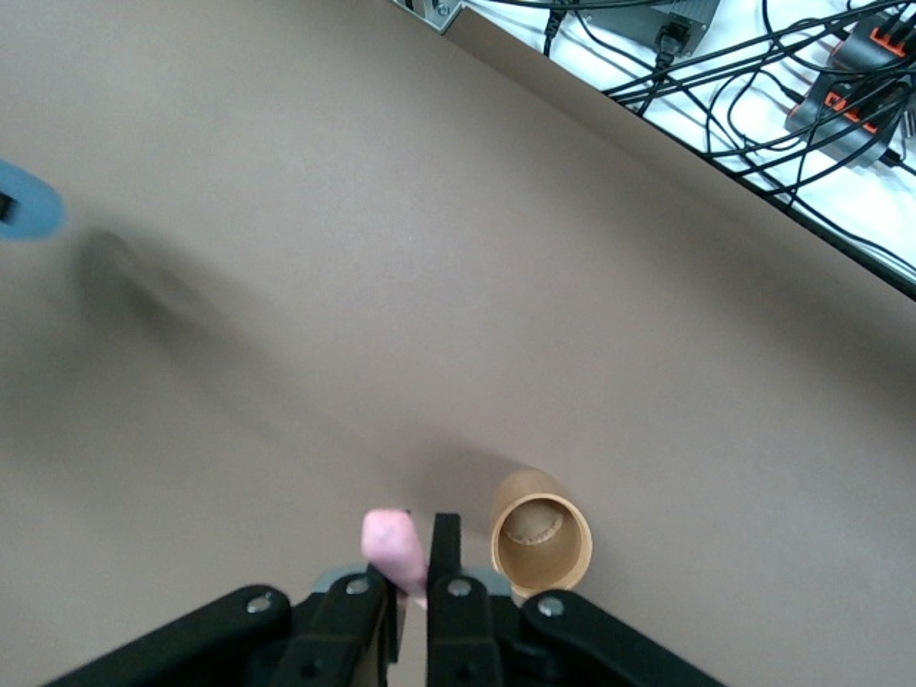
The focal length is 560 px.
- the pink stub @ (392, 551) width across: 1.4 cm
